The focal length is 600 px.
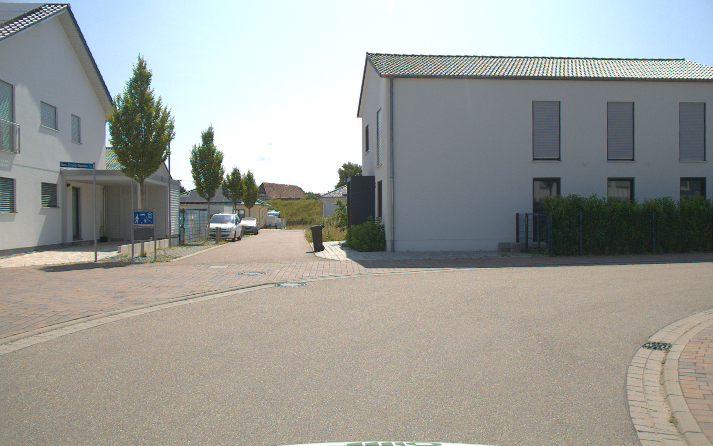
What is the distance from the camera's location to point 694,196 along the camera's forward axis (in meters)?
20.4

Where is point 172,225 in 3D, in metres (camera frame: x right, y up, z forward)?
(-9.53, -0.30, 30.14)

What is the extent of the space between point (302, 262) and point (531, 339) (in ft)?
35.3

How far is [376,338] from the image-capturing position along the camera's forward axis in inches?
297

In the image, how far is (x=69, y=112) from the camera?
82.0 ft

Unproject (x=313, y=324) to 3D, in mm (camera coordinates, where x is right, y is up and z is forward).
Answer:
(-688, -1414, 8492)

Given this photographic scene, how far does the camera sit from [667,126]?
22.4 metres

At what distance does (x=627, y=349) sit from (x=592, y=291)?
5.11m

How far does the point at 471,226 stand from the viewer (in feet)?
71.3

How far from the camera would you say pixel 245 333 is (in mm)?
7781

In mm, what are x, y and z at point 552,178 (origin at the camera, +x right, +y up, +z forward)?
(7026, 1434, 22105)

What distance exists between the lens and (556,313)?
382 inches

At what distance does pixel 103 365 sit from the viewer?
6105 mm

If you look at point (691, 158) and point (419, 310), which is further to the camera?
point (691, 158)

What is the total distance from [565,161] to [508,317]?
46.5ft

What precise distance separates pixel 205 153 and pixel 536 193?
20.0m

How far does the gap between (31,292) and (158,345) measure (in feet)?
19.3

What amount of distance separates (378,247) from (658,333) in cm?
1412

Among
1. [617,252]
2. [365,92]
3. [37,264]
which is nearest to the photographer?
[37,264]

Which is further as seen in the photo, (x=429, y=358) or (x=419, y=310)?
(x=419, y=310)

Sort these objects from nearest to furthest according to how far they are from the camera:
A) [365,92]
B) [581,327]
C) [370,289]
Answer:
[581,327], [370,289], [365,92]

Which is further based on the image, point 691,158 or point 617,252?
point 691,158

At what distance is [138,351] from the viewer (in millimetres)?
6766
